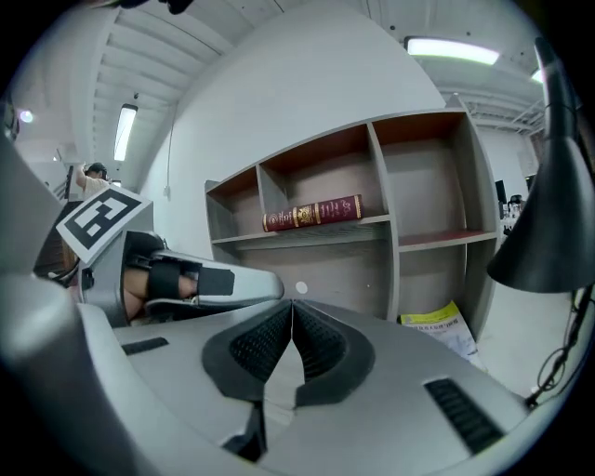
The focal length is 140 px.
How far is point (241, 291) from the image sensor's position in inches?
3.42

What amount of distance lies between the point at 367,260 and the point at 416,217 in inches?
7.32

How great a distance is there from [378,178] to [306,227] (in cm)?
20.7

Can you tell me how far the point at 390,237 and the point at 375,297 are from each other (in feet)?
0.762

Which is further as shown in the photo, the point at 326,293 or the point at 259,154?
the point at 259,154

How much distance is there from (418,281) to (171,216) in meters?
1.728

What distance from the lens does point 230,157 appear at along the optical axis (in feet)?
2.039

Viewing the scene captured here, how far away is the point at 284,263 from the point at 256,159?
45.3 cm

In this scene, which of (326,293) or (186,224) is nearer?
(326,293)

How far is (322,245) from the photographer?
450mm

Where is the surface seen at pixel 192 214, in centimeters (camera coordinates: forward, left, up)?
(83.8, 72.1, 13.8)

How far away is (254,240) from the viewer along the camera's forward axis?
567mm

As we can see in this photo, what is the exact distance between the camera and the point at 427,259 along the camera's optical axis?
0.308 metres

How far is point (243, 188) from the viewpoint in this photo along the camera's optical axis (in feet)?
1.789

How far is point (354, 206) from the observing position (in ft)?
0.793

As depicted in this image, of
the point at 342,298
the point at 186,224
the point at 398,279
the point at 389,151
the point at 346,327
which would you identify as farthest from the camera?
the point at 186,224

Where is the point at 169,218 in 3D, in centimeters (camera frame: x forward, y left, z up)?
(108.8, 124.1, 14.9)

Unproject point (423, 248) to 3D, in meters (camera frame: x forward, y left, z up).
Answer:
(0.211, -0.239, -0.027)

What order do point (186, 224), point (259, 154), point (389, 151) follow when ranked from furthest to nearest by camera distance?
point (186, 224), point (259, 154), point (389, 151)

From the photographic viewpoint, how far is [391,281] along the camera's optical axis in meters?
0.270

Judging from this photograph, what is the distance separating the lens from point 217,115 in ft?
2.151

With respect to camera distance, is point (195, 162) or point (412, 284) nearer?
point (412, 284)
